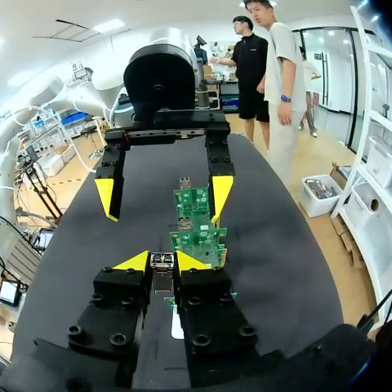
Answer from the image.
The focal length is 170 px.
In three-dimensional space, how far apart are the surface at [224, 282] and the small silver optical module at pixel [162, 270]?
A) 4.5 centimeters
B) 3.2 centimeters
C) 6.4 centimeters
A)
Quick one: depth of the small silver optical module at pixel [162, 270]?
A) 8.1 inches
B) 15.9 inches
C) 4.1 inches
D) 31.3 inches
C)
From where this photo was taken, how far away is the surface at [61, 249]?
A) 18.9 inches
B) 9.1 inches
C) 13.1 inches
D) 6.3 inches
C)
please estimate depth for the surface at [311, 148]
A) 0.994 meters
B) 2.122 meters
B)
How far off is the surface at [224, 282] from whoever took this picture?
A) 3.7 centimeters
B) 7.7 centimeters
B)
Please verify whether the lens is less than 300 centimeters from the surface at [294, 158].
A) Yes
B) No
A)
